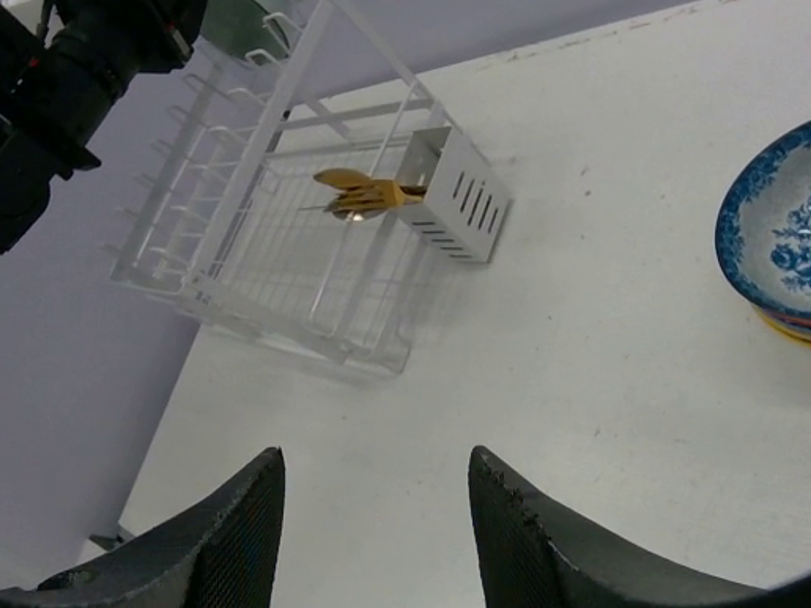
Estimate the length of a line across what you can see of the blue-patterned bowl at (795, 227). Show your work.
Physical span ≈ 10.4 cm
Edges: (795, 129), (795, 315)
Span in pixels = 315 − 129 = 186 px
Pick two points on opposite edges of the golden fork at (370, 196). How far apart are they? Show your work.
Physical span ≈ 3.2 cm
Edges: (370, 177), (370, 216)
Span in pixels = 216 − 177 = 39 px
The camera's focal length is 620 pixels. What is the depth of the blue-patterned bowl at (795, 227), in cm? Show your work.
Distance from the camera = focal length × physical span ÷ span in pixels = 620 × 10.4 ÷ 186 = 34.7 cm
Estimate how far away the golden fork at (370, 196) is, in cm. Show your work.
Distance from the camera = focal length × physical span ÷ span in pixels = 620 × 3.2 ÷ 39 = 50.9 cm
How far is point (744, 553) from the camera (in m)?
0.393
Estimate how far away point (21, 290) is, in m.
0.786
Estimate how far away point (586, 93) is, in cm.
61.9
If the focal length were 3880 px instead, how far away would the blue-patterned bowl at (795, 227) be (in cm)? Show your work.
Distance from the camera = focal length × physical span ÷ span in pixels = 3880 × 10.4 ÷ 186 = 216.9 cm
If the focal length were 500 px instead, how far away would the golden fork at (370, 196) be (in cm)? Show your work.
Distance from the camera = focal length × physical span ÷ span in pixels = 500 × 3.2 ÷ 39 = 41.0 cm
